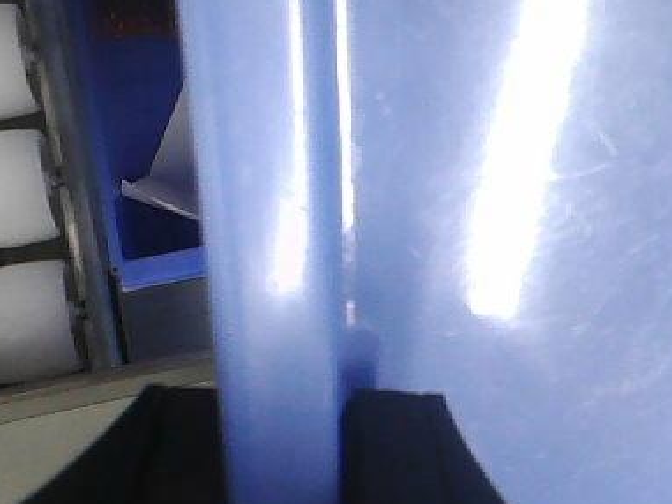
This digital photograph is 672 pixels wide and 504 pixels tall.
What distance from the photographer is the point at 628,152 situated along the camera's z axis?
13.7 centimetres

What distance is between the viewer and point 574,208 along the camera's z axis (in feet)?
0.454

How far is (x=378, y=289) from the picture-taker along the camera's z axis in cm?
13.6

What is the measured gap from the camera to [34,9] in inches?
9.91

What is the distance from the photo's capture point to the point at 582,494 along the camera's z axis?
151mm

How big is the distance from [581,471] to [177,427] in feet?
0.263

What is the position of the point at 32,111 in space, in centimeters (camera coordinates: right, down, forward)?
(-8.6, -4.0, 24.5)

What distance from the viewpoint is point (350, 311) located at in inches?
5.29

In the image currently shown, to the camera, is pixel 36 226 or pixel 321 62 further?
pixel 36 226

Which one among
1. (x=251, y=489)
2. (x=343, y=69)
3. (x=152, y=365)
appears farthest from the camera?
(x=152, y=365)

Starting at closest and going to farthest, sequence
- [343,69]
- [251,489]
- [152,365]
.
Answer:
[251,489], [343,69], [152,365]

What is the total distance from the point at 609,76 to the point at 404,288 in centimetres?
4.3

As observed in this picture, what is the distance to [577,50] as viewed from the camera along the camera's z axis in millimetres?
133

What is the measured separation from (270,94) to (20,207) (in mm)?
167

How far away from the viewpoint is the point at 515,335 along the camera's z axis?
142 mm

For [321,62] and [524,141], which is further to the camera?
[524,141]

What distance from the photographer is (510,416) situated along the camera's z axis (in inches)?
5.73

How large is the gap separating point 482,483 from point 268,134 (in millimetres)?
42

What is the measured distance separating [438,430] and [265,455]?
21 mm

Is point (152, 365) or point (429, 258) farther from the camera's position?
point (152, 365)

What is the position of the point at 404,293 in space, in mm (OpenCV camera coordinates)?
(11, 6, 137)

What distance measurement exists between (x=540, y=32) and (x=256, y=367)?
0.070m

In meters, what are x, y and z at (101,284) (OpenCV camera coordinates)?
(-0.070, 0.010, 0.255)
